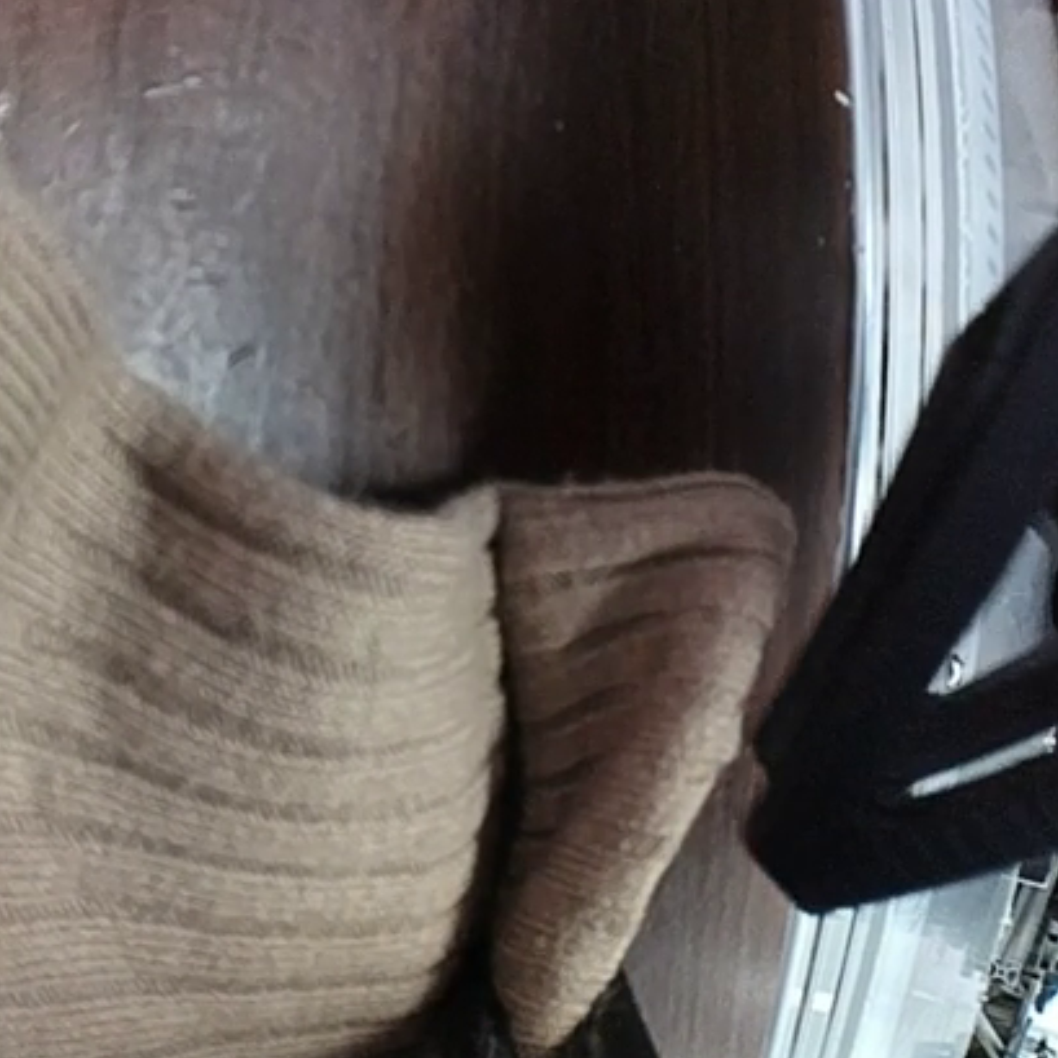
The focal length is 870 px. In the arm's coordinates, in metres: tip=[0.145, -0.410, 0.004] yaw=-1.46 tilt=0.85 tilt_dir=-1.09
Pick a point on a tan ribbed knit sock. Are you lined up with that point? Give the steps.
Tan ribbed knit sock: pixel (68, 746)
Spot straight below the gripper: (495, 963)
Offset right in the image ≈ -0.047 m
Offset up in the image ≈ 0.045 m
Image right, in the arm's axes = (cos(yaw), sin(yaw)) = (cos(-1.46), sin(-1.46)) = (0.111, -0.994)
Image up, in the arm's axes = (-sin(yaw), cos(yaw)) = (0.994, 0.111)
Move = offset right × image right + offset up × image up = -0.047 × (0.111, -0.994) + 0.045 × (0.994, 0.111) = (0.040, 0.052) m
Target = tip + move = (0.145, -0.410) + (0.040, 0.052) = (0.185, -0.358) m
Length of the move = √(0.040² + 0.052²) = 0.066 m
Lined up (within 0.02 m)? 0.066 ≥ 0.02, so no
